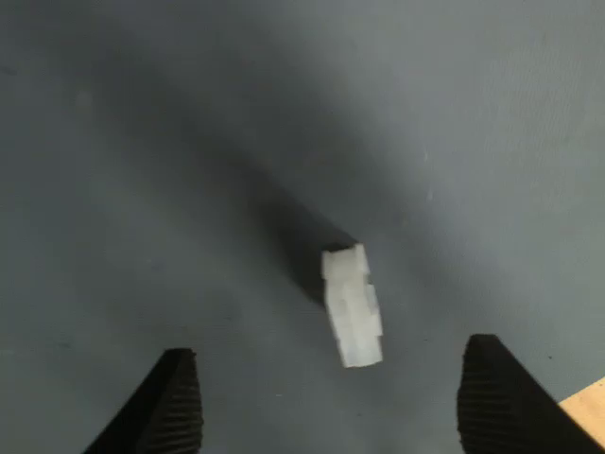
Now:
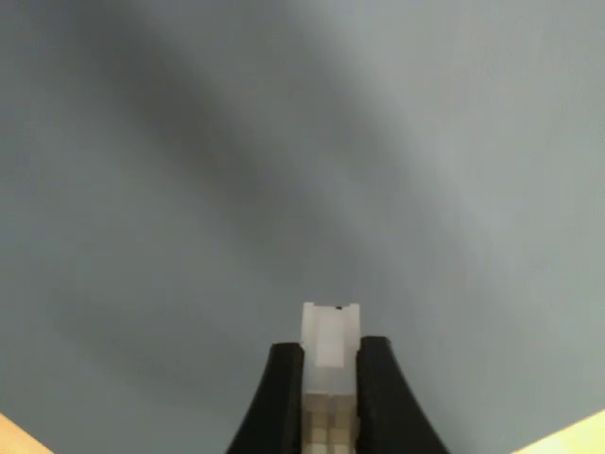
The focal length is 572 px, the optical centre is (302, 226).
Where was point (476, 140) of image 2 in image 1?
[382, 66]
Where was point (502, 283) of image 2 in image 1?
[437, 238]
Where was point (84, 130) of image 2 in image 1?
out of view
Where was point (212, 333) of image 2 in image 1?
[117, 322]
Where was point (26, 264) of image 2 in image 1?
out of view
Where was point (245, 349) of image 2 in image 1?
[157, 338]
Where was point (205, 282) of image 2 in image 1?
[99, 261]
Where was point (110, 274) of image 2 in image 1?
out of view
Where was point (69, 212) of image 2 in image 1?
out of view
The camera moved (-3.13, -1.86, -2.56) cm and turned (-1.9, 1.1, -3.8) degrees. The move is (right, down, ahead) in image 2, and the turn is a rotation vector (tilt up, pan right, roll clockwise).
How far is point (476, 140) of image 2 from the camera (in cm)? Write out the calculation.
Same point in image 1: (382, 66)
Lens distortion: small
Corrected for the turn = (382, 66) rotated by (1.9, -1.1, 3.8) degrees = (383, 51)
Parallax in x = 383 - 476 = -93 px
Pixels from centre = 383 - 302 = 81 px
Depth = (focal length × move right - pixels from centre × move ahead) / parallax = (572 × (-3.13) - 81 × (-2.56)) / (-93) = (-1790.36 - (-207.36)) / (-93) = -1583 / (-93) = 17.0 cm
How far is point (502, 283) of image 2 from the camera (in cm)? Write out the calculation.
Same point in image 1: (437, 238)
Lens distortion: small
Corrected for the turn = (437, 238) rotated by (1.9, -1.1, 3.8) degrees = (425, 228)
Parallax in x = 425 - 502 = -77 px
Pixels from centre = 425 - 302 = 123 px
Depth = (focal length × move right - pixels from centre × move ahead) / parallax = (572 × (-3.13) - 123 × (-2.56)) / (-77) = (-1790.36 - (-314.88)) / (-77) = -1475.48 / (-77) = 19.2 cm
